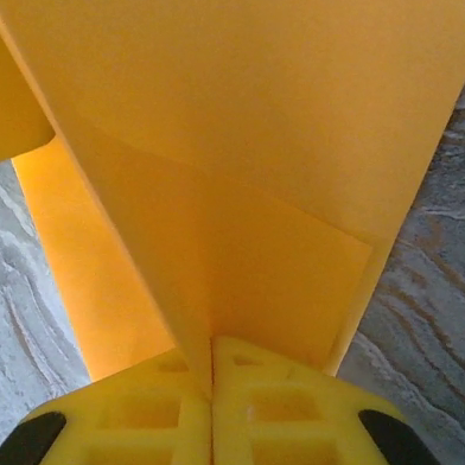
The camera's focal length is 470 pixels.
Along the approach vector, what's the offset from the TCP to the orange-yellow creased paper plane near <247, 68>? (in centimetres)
1.7
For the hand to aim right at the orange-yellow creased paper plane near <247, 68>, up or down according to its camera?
up
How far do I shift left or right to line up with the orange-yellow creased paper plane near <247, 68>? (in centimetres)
right 0.6
